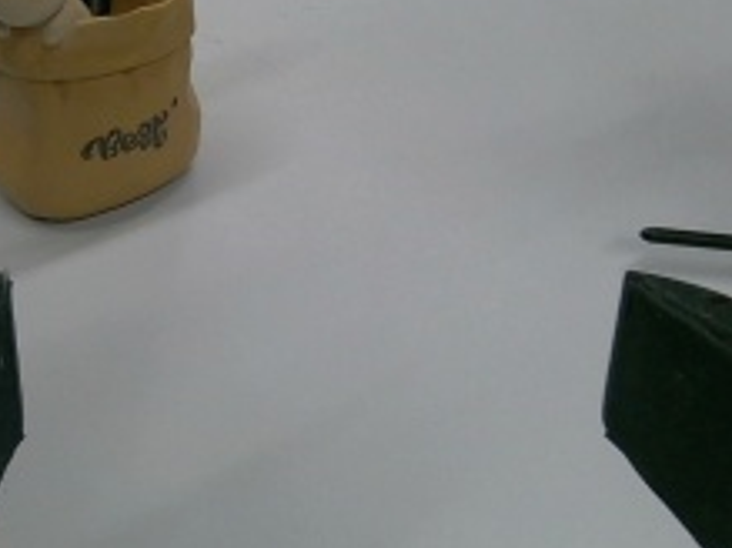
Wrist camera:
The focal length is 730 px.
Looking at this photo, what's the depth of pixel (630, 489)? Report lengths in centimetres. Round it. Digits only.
22
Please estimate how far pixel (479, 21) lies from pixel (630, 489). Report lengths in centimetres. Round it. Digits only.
28
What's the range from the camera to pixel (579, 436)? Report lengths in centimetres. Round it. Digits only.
23
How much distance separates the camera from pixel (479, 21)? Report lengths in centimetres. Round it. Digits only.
41
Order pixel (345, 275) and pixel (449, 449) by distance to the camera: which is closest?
pixel (449, 449)
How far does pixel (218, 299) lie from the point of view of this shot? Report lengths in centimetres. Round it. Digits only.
24
